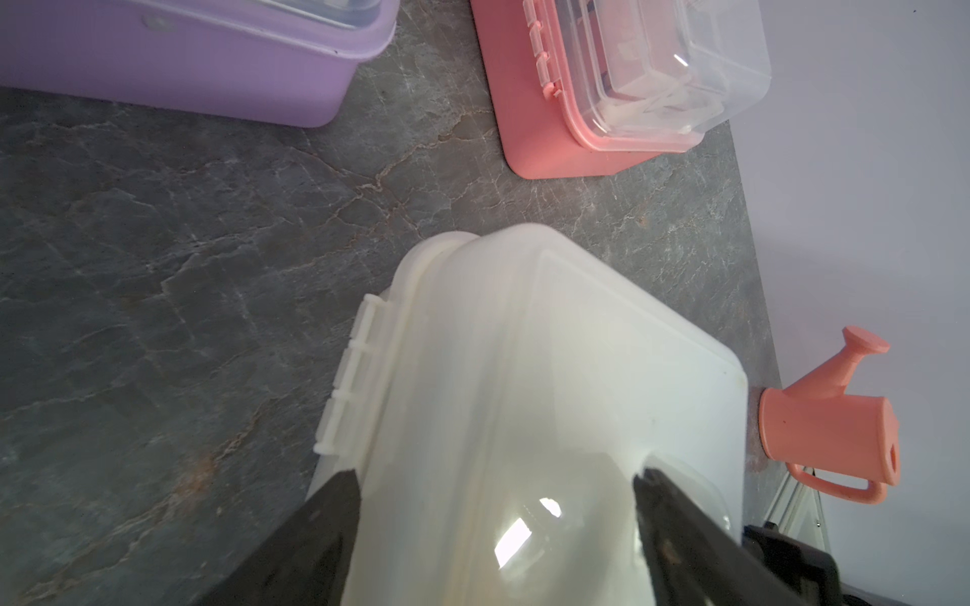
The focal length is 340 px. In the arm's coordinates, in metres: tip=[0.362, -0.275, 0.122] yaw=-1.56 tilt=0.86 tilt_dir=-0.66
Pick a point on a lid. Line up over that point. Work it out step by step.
Lid: at (524, 367)
Spot straight below the gripper: (489, 491)
Offset right in the image ≈ -0.002 m
Offset up in the image ≈ 0.032 m
Image right, in the arm's axes = (cos(yaw), sin(yaw)) = (cos(-1.56), sin(-1.56)) = (0.011, -1.000)
Image up, in the arm's axes = (-sin(yaw), cos(yaw)) = (1.000, 0.011)
Move = offset right × image right + offset up × image up = -0.002 × (0.011, -1.000) + 0.032 × (1.000, 0.011) = (0.032, 0.002) m
Goal = tip + move = (0.362, -0.275) + (0.032, 0.002) = (0.394, -0.273) m
Distance to move = √(0.032² + 0.002²) = 0.032 m
Lined up before the move (within 0.02 m)? 0.032 ≥ 0.02, so no
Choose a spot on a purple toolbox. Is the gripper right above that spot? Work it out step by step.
Purple toolbox: at (183, 68)
Spot straight below the gripper: (489, 491)
Offset right in the image ≈ -0.087 m
Offset up in the image ≈ 0.130 m
Image right, in the arm's axes = (cos(yaw), sin(yaw)) = (cos(-1.56), sin(-1.56)) = (0.011, -1.000)
Image up, in the arm's axes = (-sin(yaw), cos(yaw)) = (1.000, 0.011)
Move = offset right × image right + offset up × image up = -0.087 × (0.011, -1.000) + 0.130 × (1.000, 0.011) = (0.129, 0.088) m
Goal = tip + move = (0.362, -0.275) + (0.129, 0.088) = (0.491, -0.187) m
Distance to move = √(0.129² + 0.088²) = 0.156 m
Lined up (within 0.02 m)? 0.156 ≥ 0.02, so no
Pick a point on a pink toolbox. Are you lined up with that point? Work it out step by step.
Pink toolbox: at (604, 105)
Spot straight below the gripper: (489, 491)
Offset right in the image ≈ 0.094 m
Offset up in the image ≈ 0.167 m
Image right, in the arm's axes = (cos(yaw), sin(yaw)) = (cos(-1.56), sin(-1.56)) = (0.011, -1.000)
Image up, in the arm's axes = (-sin(yaw), cos(yaw)) = (1.000, 0.011)
Move = offset right × image right + offset up × image up = 0.094 × (0.011, -1.000) + 0.167 × (1.000, 0.011) = (0.168, -0.092) m
Goal = tip + move = (0.362, -0.275) + (0.168, -0.092) = (0.530, -0.367) m
Distance to move = √(0.168² + (-0.092)²) = 0.192 m
Lined up (within 0.02 m)? 0.192 ≥ 0.02, so no
